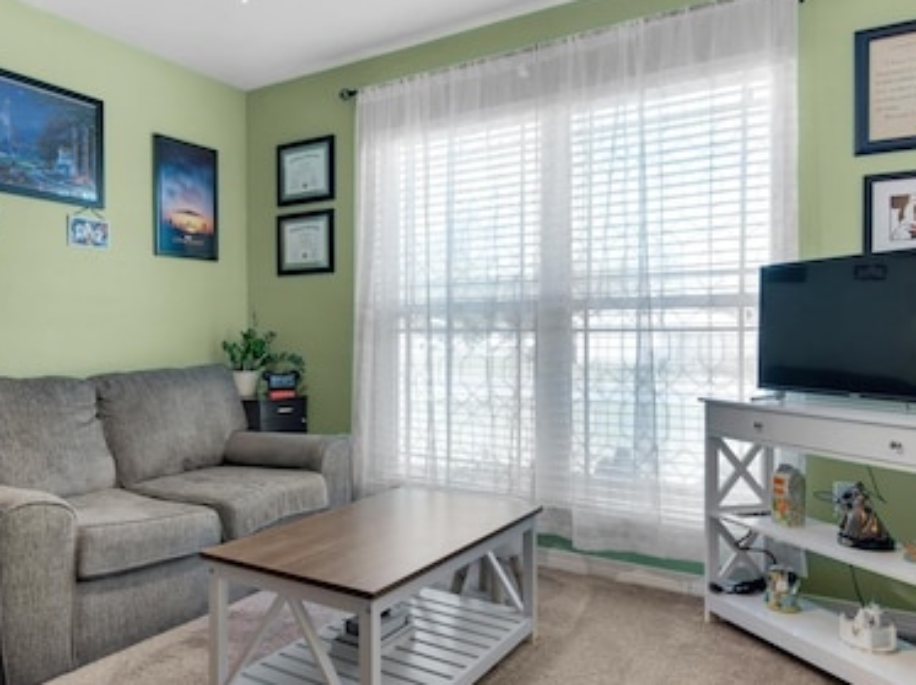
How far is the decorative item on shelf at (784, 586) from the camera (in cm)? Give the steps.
Endpoints: (781, 566), (781, 612)
Physical size ~ 16.7 cm
Apparent size = 612 - 566 = 46 px
Focal length ~ 710 px
Depth = focal length * physical size / apparent size = 710 * 16.7 / 46 = 257.8 cm
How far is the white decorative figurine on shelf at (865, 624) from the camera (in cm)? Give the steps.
Endpoints: (839, 629), (896, 629)
Physical size ~ 17.9 cm
Apparent size = 896 - 839 = 57 px
Depth = focal length * physical size / apparent size = 710 * 17.9 / 57 = 223.0 cm
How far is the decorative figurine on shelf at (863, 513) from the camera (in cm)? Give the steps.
Endpoints: (853, 483), (890, 551)
Physical size ~ 24.9 cm
Apparent size = sqrt((890 - 853)**2 + (551 - 483)**2) = 77 px
Depth = focal length * physical size / apparent size = 710 * 24.9 / 77 = 229.6 cm
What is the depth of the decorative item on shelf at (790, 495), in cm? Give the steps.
Endpoints: (788, 464), (788, 526)
Physical size ~ 22.2 cm
Apparent size = 526 - 464 = 62 px
Depth = focal length * physical size / apparent size = 710 * 22.2 / 62 = 254.2 cm
